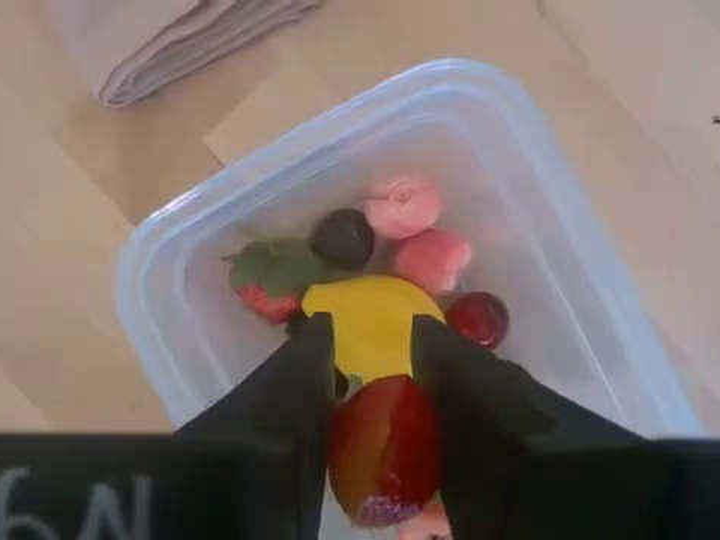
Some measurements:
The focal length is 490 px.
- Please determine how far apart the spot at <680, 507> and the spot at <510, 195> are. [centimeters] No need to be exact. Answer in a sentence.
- My estimate is 17 cm.
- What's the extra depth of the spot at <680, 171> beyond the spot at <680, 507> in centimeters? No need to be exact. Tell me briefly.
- Roughly 16 cm farther from the camera.
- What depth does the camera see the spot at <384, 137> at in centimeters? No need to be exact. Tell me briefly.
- Roughly 20 cm from the viewpoint.
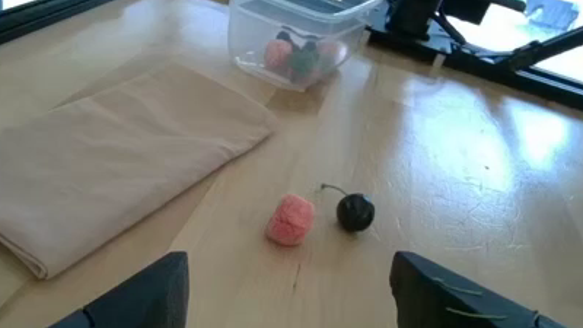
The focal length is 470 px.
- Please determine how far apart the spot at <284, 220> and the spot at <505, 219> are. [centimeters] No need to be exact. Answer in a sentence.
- My estimate is 20 cm.
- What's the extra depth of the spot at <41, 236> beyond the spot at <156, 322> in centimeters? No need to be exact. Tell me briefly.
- Roughly 14 cm farther from the camera.
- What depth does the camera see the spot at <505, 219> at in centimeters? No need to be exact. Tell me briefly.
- Roughly 40 cm from the viewpoint.
